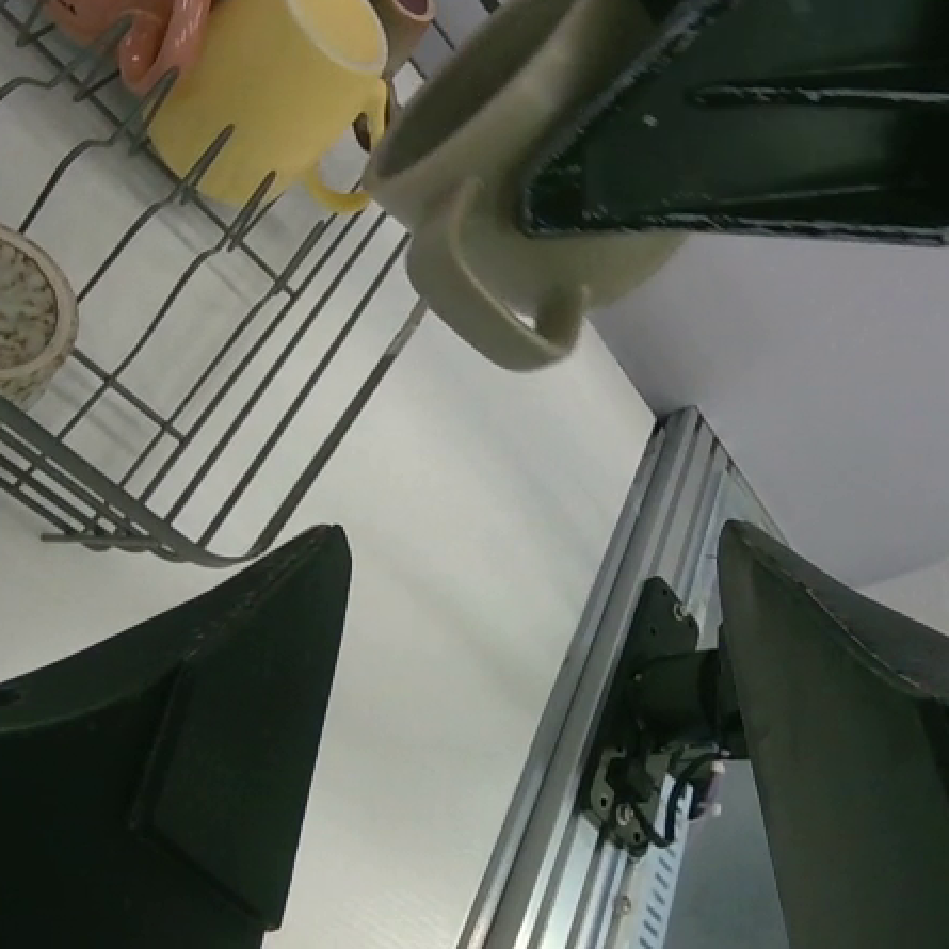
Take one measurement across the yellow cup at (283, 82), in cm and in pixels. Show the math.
Physical size ≈ 8.7 cm
Edge pixels: (186, 75), (384, 90)
Size in the image = √((384 − 186)² + (90 − 75)²) = 199 px
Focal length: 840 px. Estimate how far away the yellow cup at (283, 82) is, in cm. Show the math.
Distance = focal length × physical size ÷ size in the image = 840 × 8.7 ÷ 199 = 36.7 cm
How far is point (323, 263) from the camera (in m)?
0.489
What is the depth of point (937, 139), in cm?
14.3
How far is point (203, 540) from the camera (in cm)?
38.0
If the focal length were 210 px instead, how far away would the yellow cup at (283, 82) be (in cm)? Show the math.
Distance = focal length × physical size ÷ size in the image = 210 × 8.7 ÷ 199 = 9.2 cm
